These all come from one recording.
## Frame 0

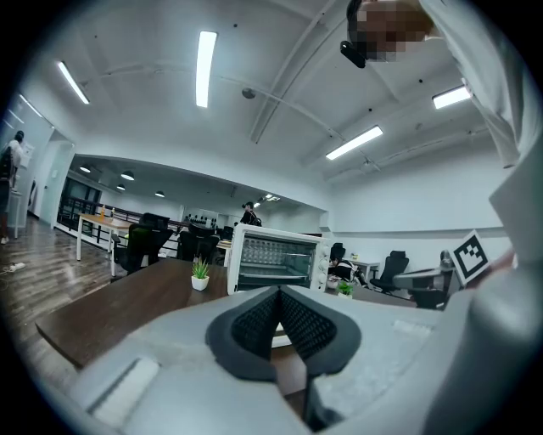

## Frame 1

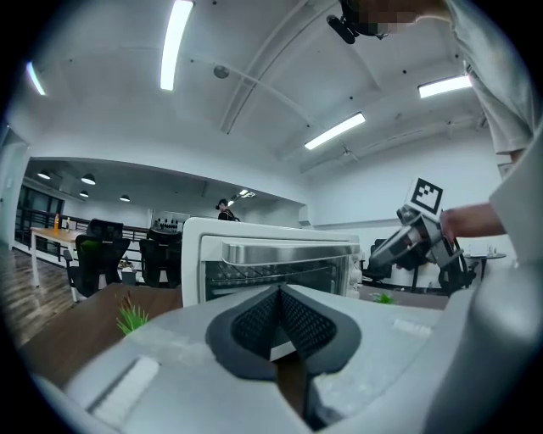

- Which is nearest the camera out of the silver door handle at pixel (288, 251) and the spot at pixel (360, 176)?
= silver door handle at pixel (288, 251)
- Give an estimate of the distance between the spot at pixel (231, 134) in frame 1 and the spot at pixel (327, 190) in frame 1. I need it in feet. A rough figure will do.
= 9
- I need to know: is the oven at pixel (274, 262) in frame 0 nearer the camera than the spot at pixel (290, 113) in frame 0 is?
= Yes.
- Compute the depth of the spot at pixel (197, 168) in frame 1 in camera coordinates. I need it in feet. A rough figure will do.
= 7
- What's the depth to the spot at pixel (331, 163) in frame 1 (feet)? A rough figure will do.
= 10
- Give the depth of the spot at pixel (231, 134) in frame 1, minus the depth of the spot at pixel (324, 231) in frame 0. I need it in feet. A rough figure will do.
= -4
